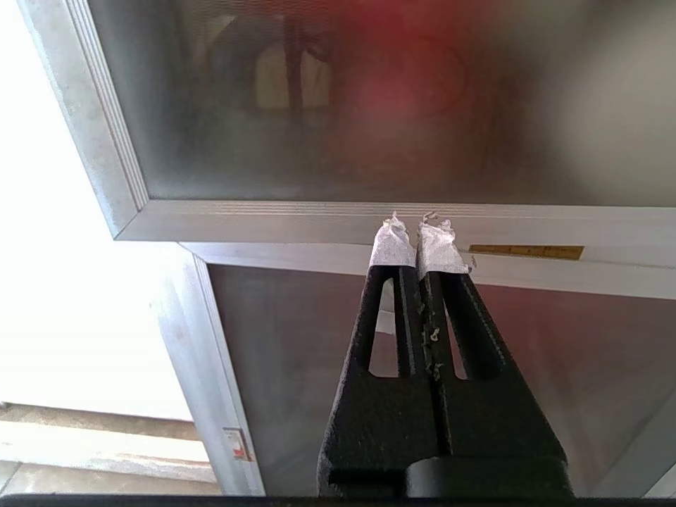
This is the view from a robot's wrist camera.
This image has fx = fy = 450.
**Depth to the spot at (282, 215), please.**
approx. 14.5 in

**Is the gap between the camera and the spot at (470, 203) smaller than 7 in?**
no

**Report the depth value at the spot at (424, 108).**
approx. 12.0 in

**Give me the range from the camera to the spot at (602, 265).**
approx. 13.6 in

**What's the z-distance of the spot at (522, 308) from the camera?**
approx. 15.3 in

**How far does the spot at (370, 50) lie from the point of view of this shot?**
approx. 11.3 in

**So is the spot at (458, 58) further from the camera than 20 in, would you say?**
no

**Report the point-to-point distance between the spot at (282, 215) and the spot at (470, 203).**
approx. 5.8 in

